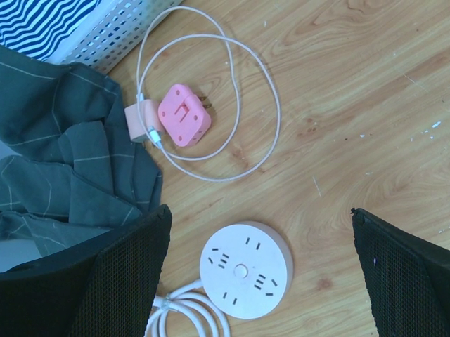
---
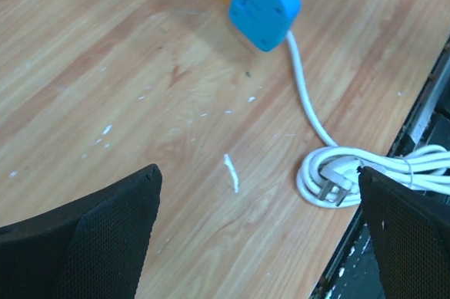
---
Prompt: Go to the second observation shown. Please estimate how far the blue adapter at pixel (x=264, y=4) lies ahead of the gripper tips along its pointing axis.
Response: 15.7 cm

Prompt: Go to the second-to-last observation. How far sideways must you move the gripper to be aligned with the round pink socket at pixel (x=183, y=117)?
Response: 9.6 cm to the left

